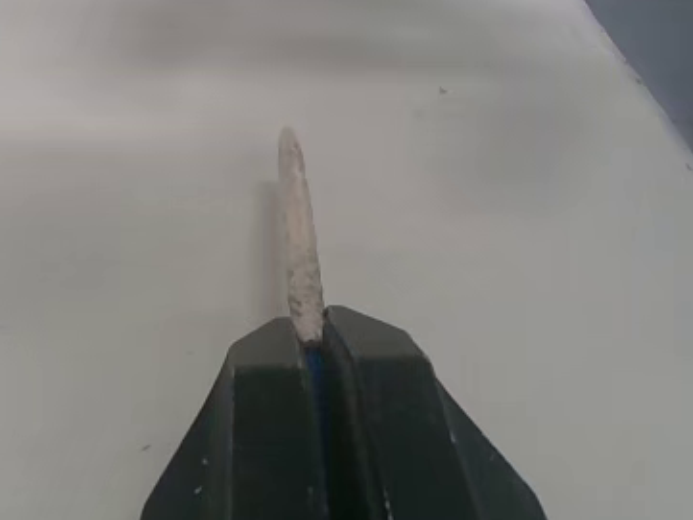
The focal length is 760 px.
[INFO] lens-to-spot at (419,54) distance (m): 0.183
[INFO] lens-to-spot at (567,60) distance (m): 0.192
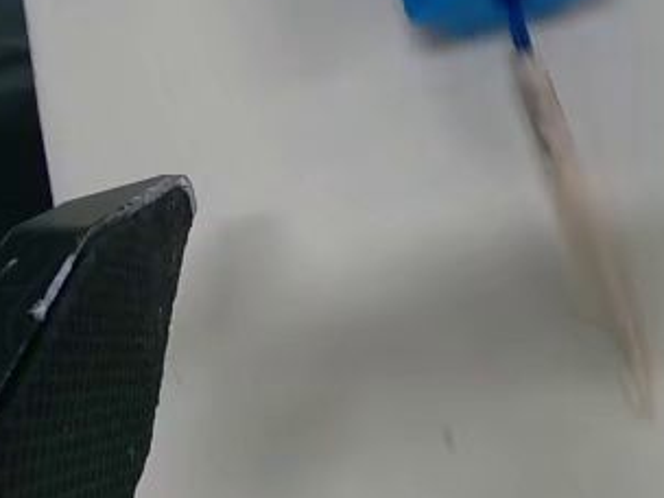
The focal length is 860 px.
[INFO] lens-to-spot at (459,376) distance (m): 0.124
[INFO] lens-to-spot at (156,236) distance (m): 0.093
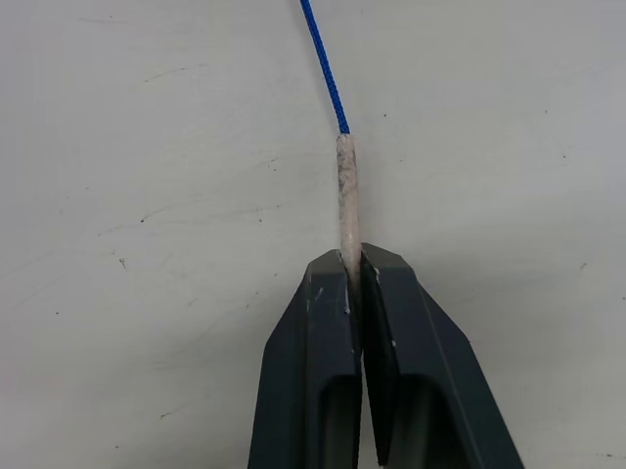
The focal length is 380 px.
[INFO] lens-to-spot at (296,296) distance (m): 0.077
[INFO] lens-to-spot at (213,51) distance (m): 0.114
